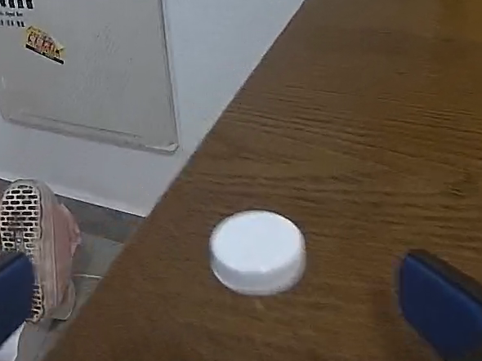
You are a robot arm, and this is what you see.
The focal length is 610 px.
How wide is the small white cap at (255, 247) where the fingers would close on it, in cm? 3.0
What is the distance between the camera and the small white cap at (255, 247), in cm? 19.1
